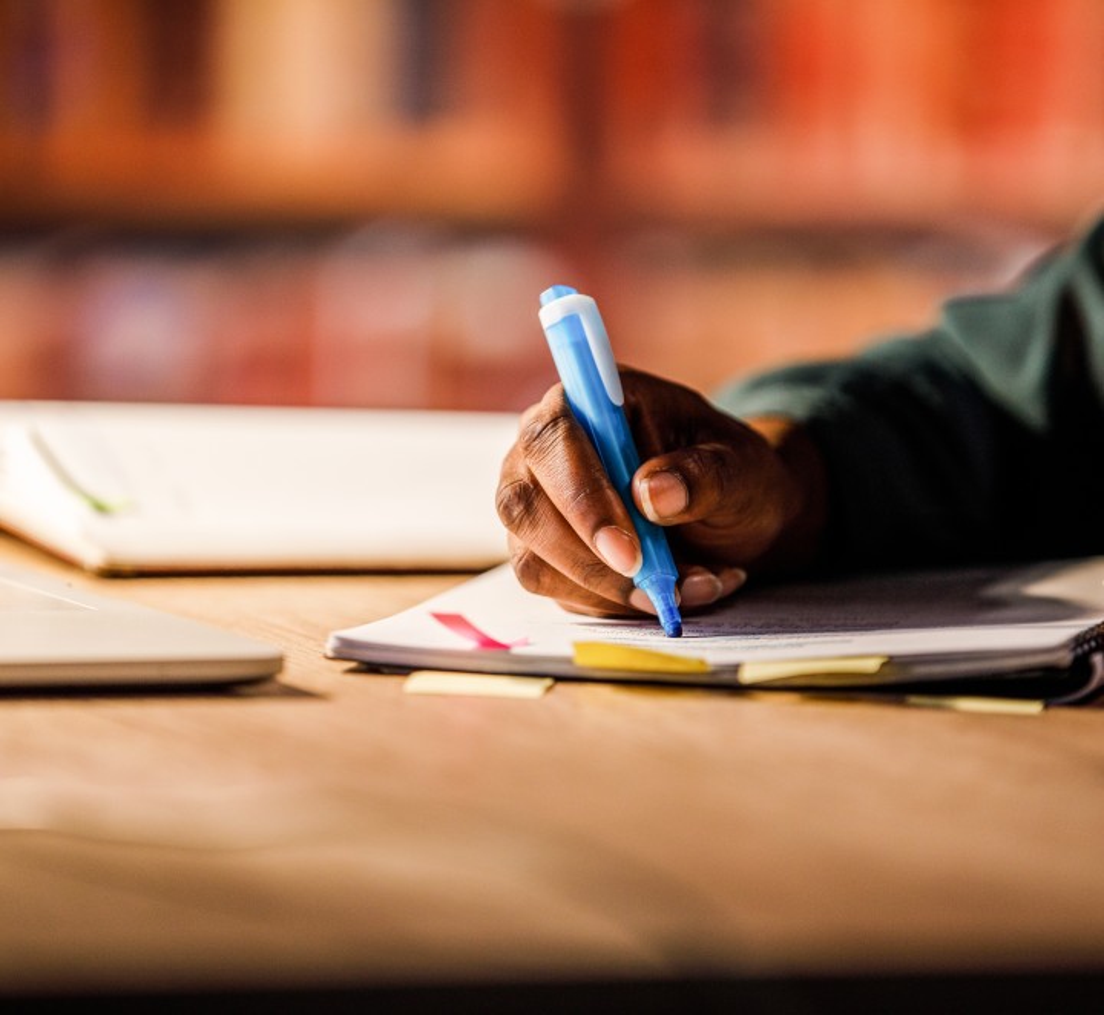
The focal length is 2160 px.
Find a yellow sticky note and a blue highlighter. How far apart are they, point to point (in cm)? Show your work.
Yellow sticky note: pixel (476, 684), depth ≈ 70.4 cm
Blue highlighter: pixel (607, 427), depth ≈ 77.4 cm
Difference in the image plane ≈ 9.8 cm
Depth difference = 77.4 - 70.4 = 7.0 cm
Straight-line distance = sqrt(difference in the image plane^2 + depth difference^2) = sqrt(9.8^2 + 7.0^2) = 12.0 cm
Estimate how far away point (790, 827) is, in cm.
57.0
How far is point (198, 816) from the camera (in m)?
0.572
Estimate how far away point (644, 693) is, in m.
0.700
